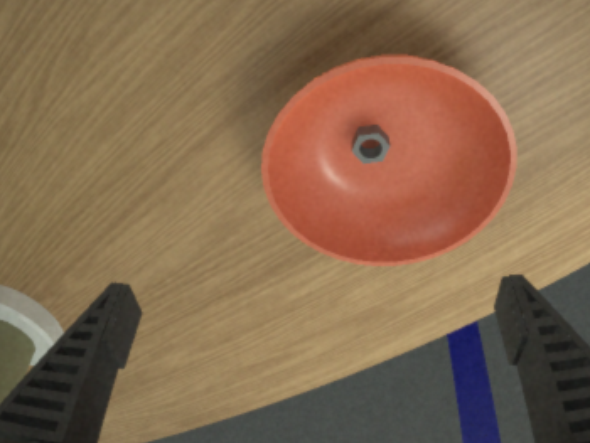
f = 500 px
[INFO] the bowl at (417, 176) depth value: 24.8 cm
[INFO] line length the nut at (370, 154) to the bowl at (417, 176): 3.0 cm
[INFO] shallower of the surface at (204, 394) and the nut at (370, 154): The nut at (370, 154)
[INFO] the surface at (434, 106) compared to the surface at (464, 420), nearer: The surface at (434, 106)
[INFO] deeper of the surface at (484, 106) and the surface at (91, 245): The surface at (91, 245)
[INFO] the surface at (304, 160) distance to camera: 24.0 cm
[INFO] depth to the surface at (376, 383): 208.8 cm
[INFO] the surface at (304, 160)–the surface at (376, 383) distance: 202.1 cm
